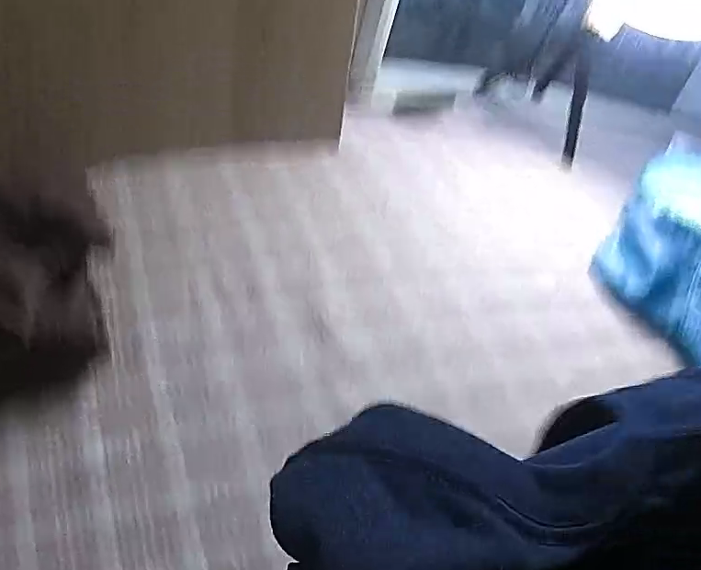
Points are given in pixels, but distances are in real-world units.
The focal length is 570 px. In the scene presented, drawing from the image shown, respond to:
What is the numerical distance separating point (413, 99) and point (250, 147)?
23.2 cm

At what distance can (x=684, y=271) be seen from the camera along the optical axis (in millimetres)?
462

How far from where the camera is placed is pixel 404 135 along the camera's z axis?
1.928 feet

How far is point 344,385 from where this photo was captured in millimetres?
344

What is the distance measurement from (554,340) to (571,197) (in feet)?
0.785

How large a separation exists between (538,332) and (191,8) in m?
0.374

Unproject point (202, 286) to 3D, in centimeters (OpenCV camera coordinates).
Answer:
(-9.9, -0.1, 37.7)

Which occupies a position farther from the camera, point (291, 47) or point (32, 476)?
point (291, 47)

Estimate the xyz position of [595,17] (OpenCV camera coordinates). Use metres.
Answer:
(0.268, -0.317, 0.548)

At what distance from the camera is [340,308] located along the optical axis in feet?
1.273

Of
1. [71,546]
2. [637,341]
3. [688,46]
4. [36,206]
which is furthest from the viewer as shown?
[688,46]

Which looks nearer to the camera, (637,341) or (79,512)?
(79,512)

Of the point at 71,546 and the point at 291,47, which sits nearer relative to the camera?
the point at 71,546

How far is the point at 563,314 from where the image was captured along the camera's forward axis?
44.3cm

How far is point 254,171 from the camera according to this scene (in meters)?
0.484

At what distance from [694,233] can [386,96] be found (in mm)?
361

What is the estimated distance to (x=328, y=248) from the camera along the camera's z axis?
43.0cm

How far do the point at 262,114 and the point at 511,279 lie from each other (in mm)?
257

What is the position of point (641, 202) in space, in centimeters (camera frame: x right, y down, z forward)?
(29.2, -9.9, 52.3)

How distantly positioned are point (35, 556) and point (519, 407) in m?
0.309

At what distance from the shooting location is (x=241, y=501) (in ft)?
0.905

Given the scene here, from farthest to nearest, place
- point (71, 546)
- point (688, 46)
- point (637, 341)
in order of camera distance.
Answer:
point (688, 46) > point (637, 341) > point (71, 546)

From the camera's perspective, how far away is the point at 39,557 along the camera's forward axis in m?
0.228
